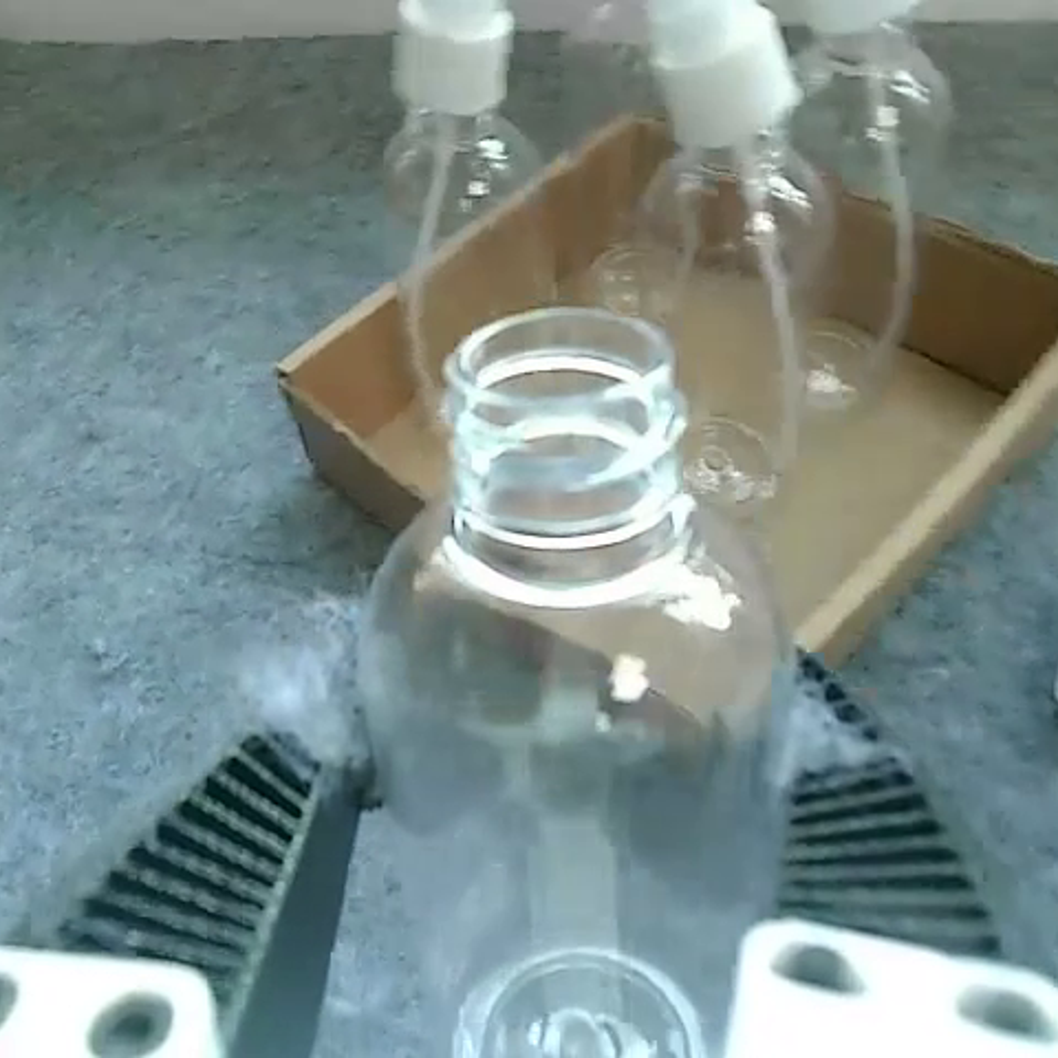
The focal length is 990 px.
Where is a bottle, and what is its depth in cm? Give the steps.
Pixel: (574, 655)
Edge pixels: (360, 682), (792, 682)
Size in the image = 792 - 360 = 432 px
Real size ≈ 4.7 cm
Depth = focal length · real size / size in the image = 990 · 4.7 / 432 = 10.8 cm
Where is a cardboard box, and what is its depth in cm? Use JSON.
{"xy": [1008, 329], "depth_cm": 26.2}
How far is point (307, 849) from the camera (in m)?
0.10
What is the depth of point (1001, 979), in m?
0.07
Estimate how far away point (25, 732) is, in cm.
26.0
